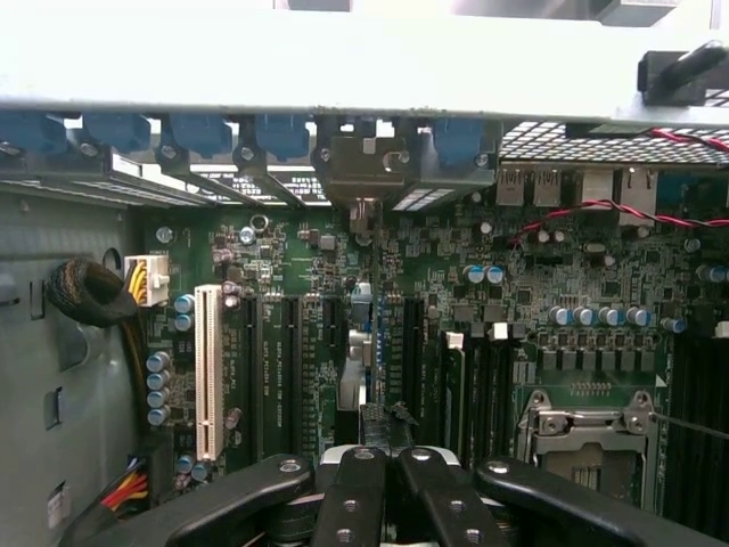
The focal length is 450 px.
Query: How far is the spot at pixel <656, 144> from where the picture was taken, in cm?
Result: 15.4cm
Query: Would you say the spot at pixel <398, 91> or the spot at pixel <90, 315> is farther from the camera?
Result: The spot at pixel <90, 315>
Query: From where this photo was taken, how far away is the spot at pixel <48, 530>, in cm?
Result: 16.9cm
Query: how far behind the spot at pixel <72, 260>, depth-wise, is the spot at pixel <723, 369>, in cm?
Result: 6.1cm
Query: How far away does the spot at pixel <658, 291> sit from the point where this was shot, in cm?
Result: 23.3cm
